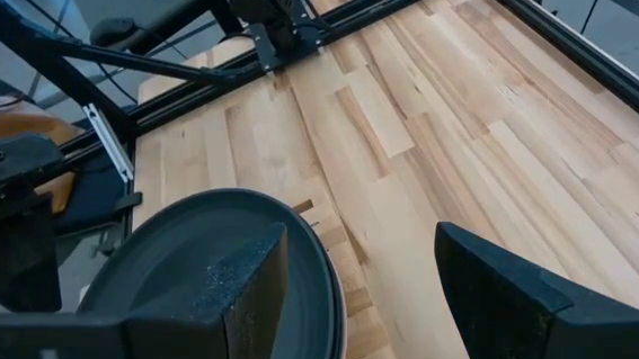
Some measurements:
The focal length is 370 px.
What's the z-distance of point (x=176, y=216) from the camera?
28.8 centimeters.
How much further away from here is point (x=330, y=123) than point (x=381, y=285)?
16.7 centimeters.
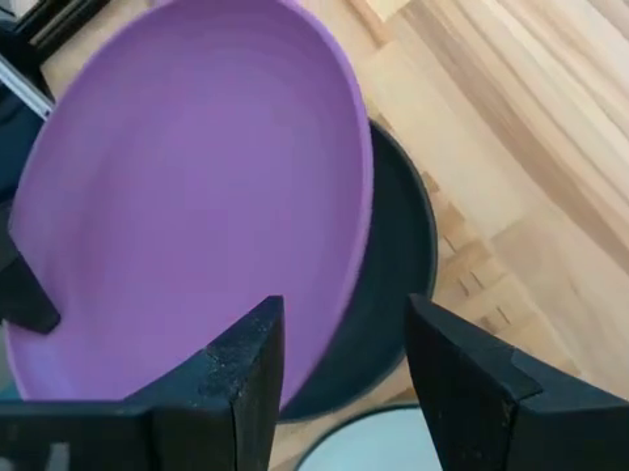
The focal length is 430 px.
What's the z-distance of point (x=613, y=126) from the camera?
40.3 centimeters.
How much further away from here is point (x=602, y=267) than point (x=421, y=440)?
16.3 centimeters.
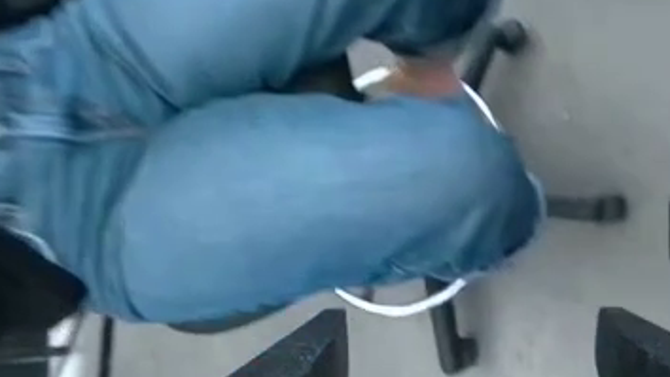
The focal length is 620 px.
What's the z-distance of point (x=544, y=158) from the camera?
110.0 centimeters.
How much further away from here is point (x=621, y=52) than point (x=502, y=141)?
49.4 centimeters.
